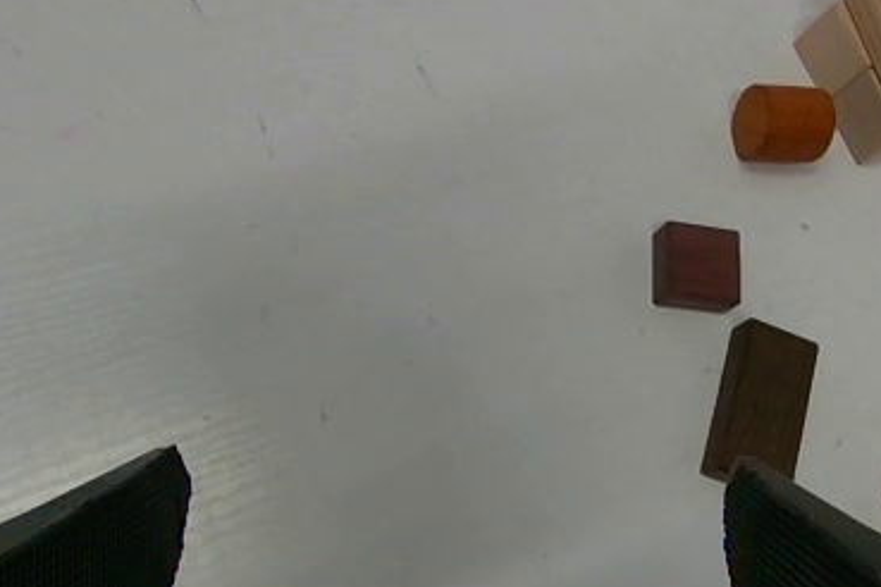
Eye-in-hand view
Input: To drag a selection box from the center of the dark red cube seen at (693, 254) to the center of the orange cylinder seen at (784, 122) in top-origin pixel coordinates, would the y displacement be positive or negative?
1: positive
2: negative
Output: 2
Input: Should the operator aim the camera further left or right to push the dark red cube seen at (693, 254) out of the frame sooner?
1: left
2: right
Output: 1
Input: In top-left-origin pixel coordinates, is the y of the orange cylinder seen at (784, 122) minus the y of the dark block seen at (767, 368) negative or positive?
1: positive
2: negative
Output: 2
